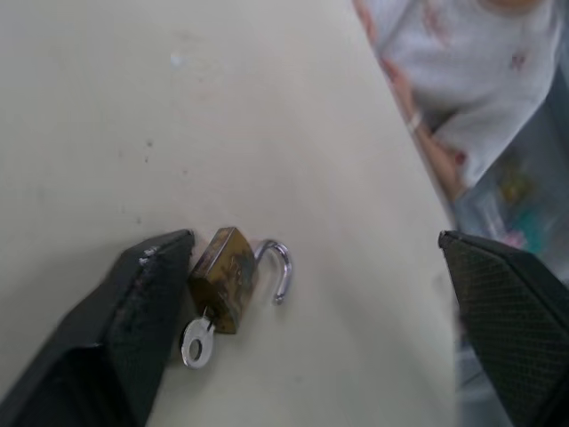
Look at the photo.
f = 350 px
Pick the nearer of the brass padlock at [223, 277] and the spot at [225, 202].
The brass padlock at [223, 277] is nearer the lens.
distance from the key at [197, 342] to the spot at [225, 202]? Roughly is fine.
Approximately 2 inches.
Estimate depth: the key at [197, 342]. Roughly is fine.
Roughly 4 inches from the viewpoint.
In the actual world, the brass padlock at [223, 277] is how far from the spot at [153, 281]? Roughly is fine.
Best guess: 1 inch.
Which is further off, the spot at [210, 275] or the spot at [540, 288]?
The spot at [210, 275] is more distant.
